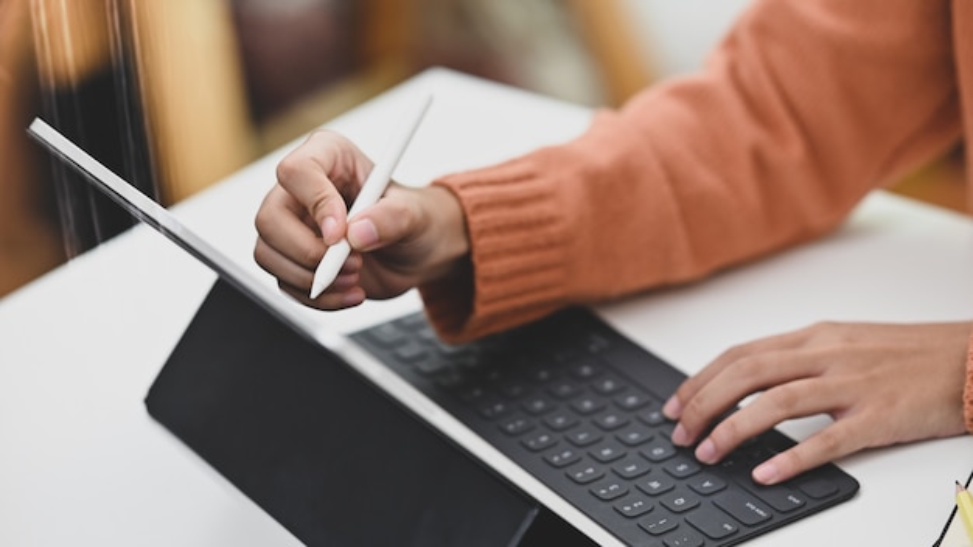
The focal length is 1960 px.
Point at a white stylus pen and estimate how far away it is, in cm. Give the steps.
Position in the image: (369, 195)
Endpoints: (311, 297), (426, 95)
Size in the image = sqrt((426 - 311)^2 + (297 - 95)^2) = 232 px
Physical size: about 13.2 cm
Distance = focal length * physical size / size in the image = 1960 * 13.2 / 232 = 111.5 cm
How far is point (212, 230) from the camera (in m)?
1.06
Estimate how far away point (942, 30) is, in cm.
144.6
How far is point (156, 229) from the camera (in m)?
1.04
